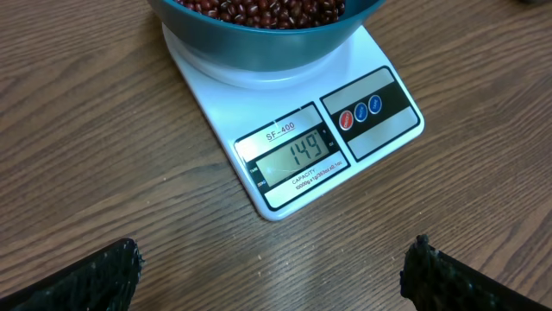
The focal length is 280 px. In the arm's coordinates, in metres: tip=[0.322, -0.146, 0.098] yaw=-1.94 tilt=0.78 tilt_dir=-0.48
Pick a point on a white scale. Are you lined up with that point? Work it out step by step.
White scale: pixel (216, 103)
Going straight down, the gripper lands at: (258, 251)
Gap right in the picture ≈ -0.035 m
Gap up in the picture ≈ 0.101 m
Picture right, in the arm's axes = (cos(yaw), sin(yaw)) = (cos(-1.94), sin(-1.94)) = (-0.361, -0.933)
Picture up, in the arm's axes = (-sin(yaw), cos(yaw)) = (0.933, -0.361)
Move = gap right × picture right + gap up × picture up = -0.035 × (-0.361, -0.933) + 0.101 × (0.933, -0.361) = (0.107, -0.004) m
Goal = tip + move = (0.322, -0.146) + (0.107, -0.004) = (0.429, -0.150) m
Distance to move = √(0.107² + (-0.004)²) = 0.107 m
Lined up (within 0.02 m)? 0.107 ≥ 0.02, so no
